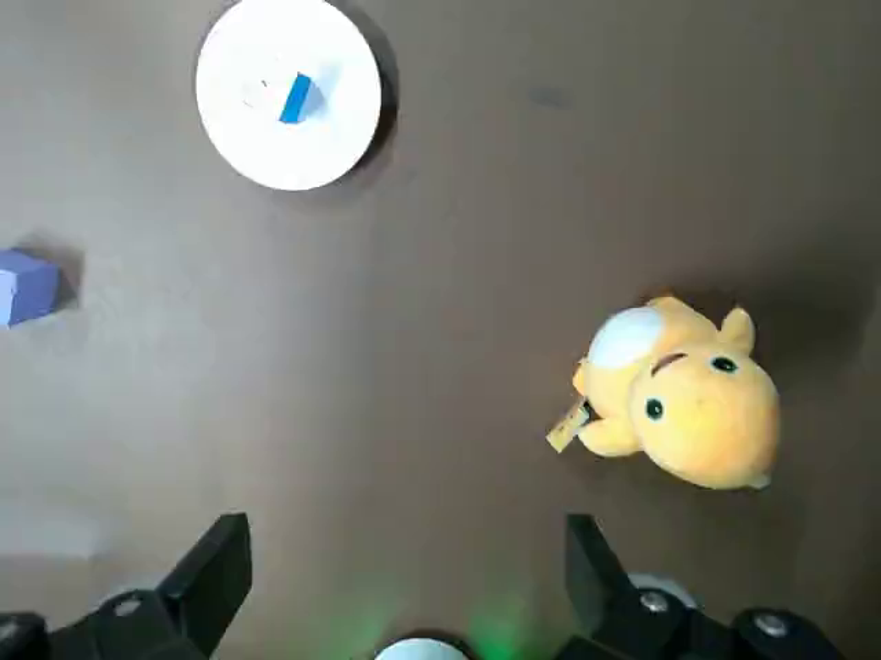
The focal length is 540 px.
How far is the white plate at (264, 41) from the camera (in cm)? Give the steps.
True size ≈ 18.7 cm
Edge pixels: (196, 94), (380, 94)
Size in the image = 380 − 196 = 184 px
Distance from the camera = focal length × true size / size in the image = 540 × 18.7 / 184 = 54.9 cm
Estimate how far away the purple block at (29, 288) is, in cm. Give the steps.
True size ≈ 6.9 cm
Edge pixels: (29, 256), (29, 319)
Size in the image = 319 − 256 = 63 px
Distance from the camera = focal length × true size / size in the image = 540 × 6.9 / 63 = 59.1 cm
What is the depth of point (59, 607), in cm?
71.1
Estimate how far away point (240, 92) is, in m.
0.497
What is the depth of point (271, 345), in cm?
61.0
